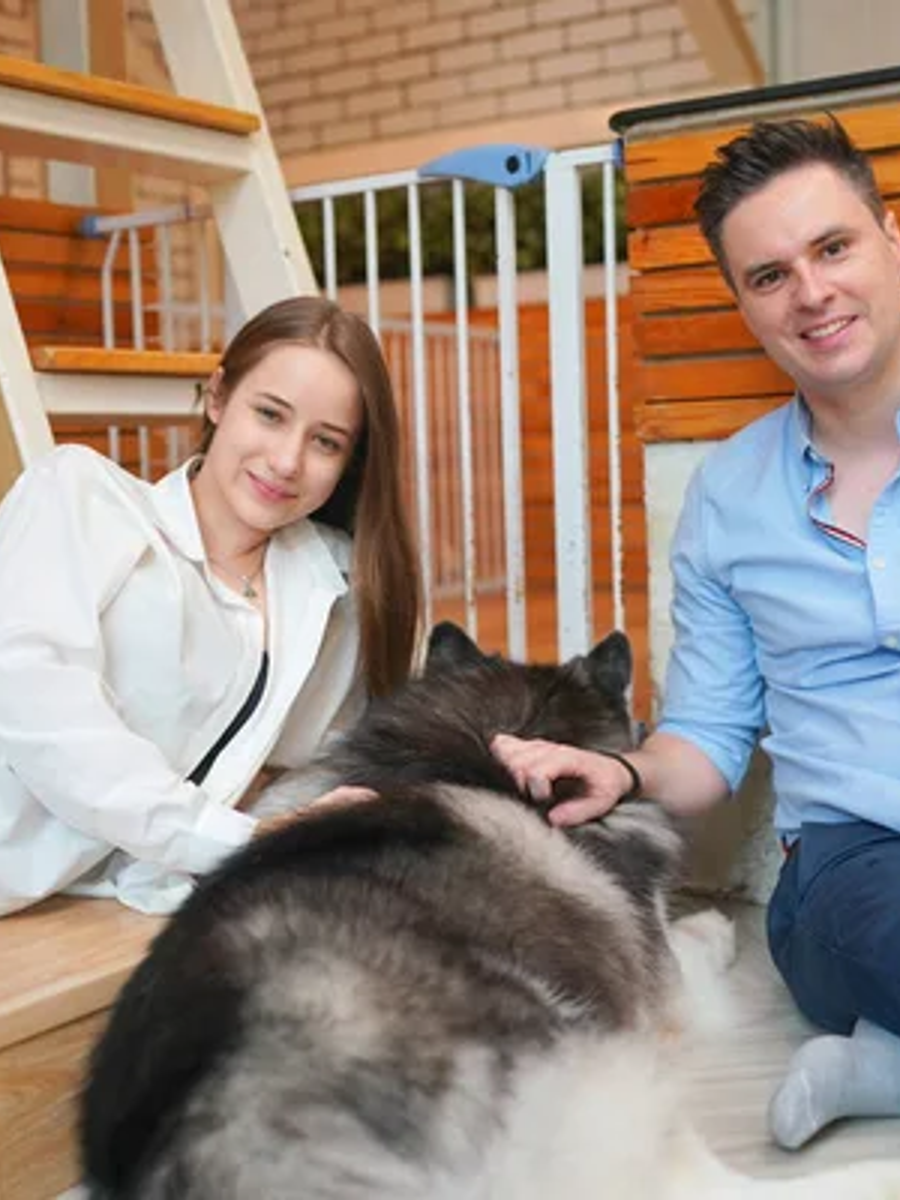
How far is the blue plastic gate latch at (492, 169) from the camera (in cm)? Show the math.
Edges: (426, 162), (541, 176)
Actual span ≈ 21.5 cm
Span in the image = √((541 − 426)² + (176 − 162)²) = 116 px
Focal length ≈ 1410 px
Depth = focal length × actual span ÷ span in the image = 1410 × 21.5 ÷ 116 = 261.3 cm
